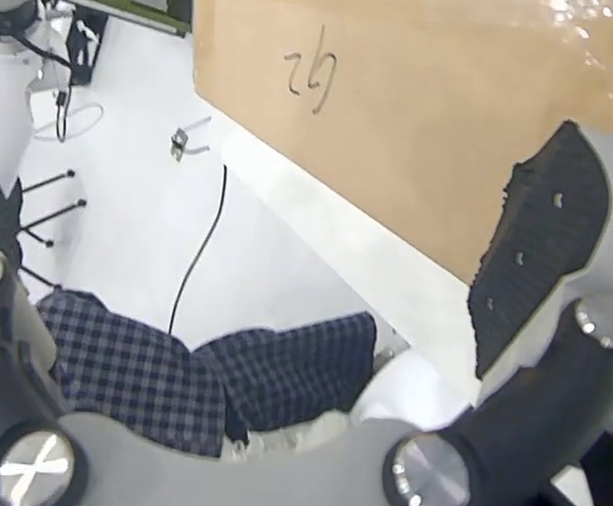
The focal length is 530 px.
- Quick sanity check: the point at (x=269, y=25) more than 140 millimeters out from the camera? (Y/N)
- Y.
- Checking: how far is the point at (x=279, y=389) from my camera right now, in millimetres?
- 922 millimeters.
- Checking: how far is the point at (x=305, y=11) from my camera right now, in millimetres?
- 259 millimeters.
